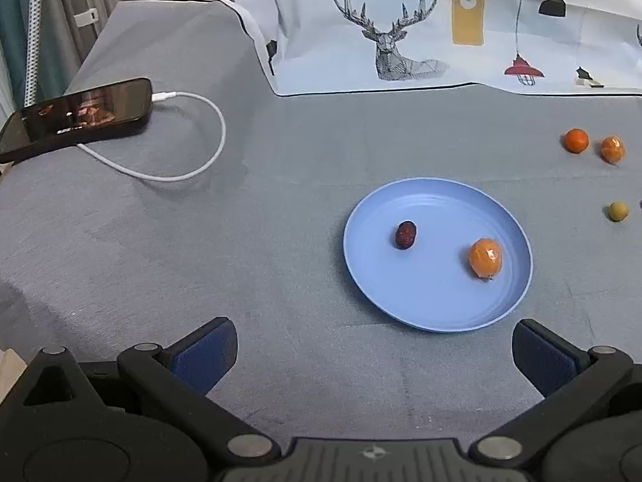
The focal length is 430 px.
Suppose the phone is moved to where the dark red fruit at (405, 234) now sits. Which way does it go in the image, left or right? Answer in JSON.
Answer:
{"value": "right"}
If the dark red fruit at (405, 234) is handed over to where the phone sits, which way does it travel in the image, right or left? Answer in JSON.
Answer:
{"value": "left"}
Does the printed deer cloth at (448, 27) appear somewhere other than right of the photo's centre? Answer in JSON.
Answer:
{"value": "no"}
